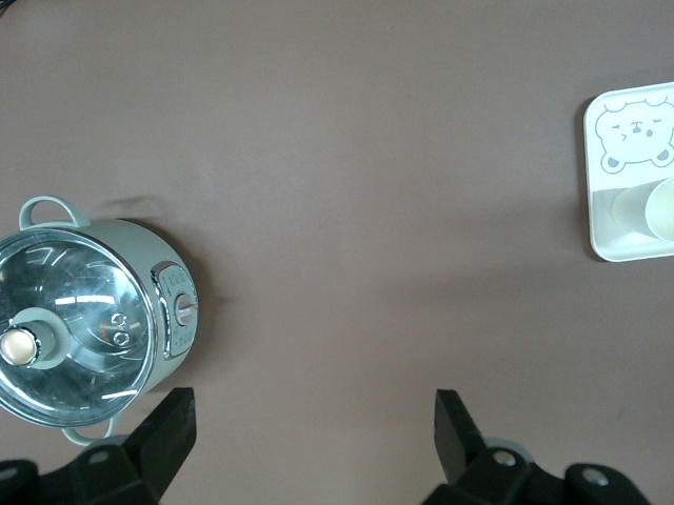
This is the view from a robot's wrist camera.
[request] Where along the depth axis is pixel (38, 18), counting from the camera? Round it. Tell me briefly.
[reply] About 56 centimeters from the camera.
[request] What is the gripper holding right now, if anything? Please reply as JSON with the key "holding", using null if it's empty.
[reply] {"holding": null}
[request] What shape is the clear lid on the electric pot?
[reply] Round
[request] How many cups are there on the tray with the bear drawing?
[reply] Just one
